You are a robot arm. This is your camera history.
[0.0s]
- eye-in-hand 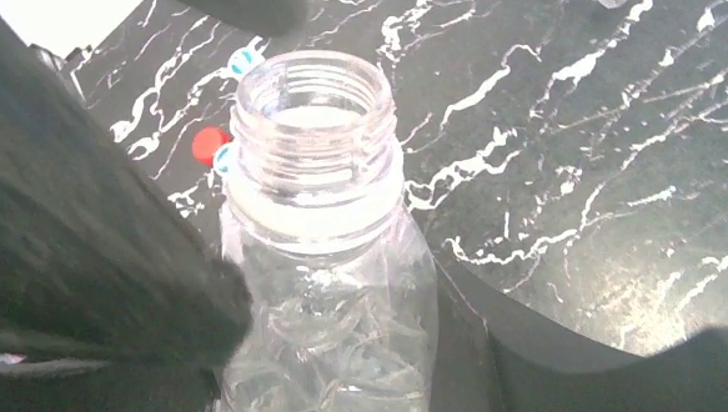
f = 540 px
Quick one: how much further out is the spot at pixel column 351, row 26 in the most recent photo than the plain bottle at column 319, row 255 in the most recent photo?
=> about 35.1 cm
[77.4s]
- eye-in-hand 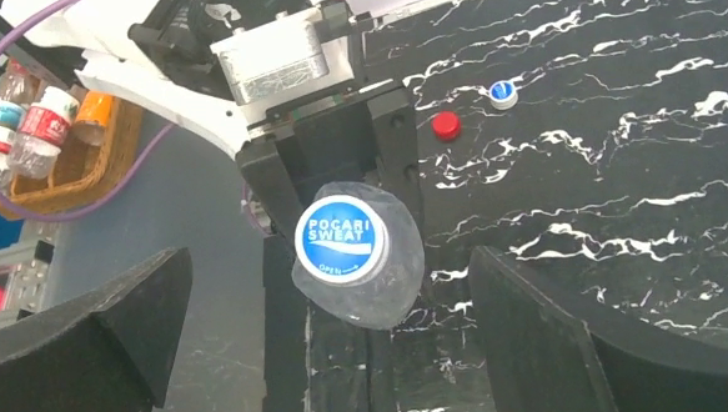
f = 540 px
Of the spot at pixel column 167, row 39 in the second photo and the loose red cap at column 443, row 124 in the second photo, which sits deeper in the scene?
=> the loose red cap at column 443, row 124 in the second photo
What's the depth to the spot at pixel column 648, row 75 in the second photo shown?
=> about 57.9 cm
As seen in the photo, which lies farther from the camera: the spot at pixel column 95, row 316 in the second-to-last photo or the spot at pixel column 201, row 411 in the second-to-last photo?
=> the spot at pixel column 201, row 411 in the second-to-last photo
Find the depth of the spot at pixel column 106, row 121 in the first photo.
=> about 53.5 cm
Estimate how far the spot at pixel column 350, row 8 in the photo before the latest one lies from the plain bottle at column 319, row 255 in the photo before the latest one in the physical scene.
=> about 39.9 cm
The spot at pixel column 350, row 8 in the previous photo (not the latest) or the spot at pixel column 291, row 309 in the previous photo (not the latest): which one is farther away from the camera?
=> the spot at pixel column 350, row 8 in the previous photo (not the latest)
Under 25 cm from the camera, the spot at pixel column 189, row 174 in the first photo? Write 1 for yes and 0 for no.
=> 0
